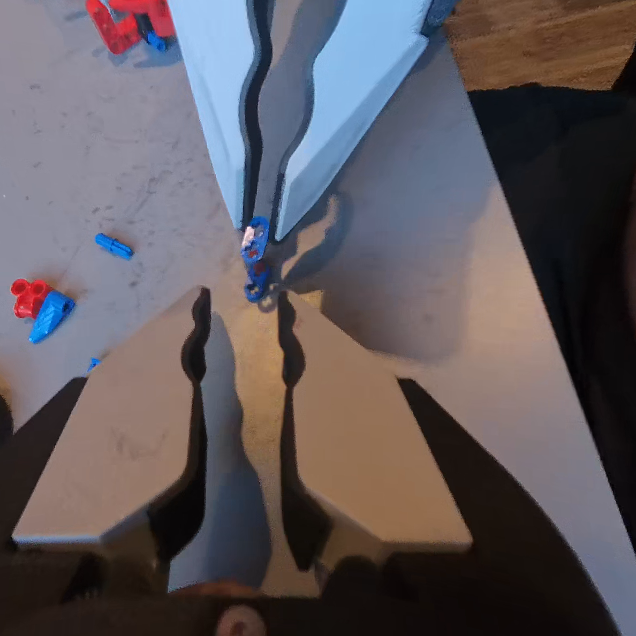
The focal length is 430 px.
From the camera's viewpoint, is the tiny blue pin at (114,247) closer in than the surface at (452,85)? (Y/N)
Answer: Y.
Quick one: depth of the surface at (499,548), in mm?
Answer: Looks like 67 mm.
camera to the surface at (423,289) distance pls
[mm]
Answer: 165 mm or so.
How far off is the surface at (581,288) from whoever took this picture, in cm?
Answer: Depth: 26.3 cm.
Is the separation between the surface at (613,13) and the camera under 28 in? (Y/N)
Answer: N.
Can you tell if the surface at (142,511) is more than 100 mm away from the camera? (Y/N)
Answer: N.
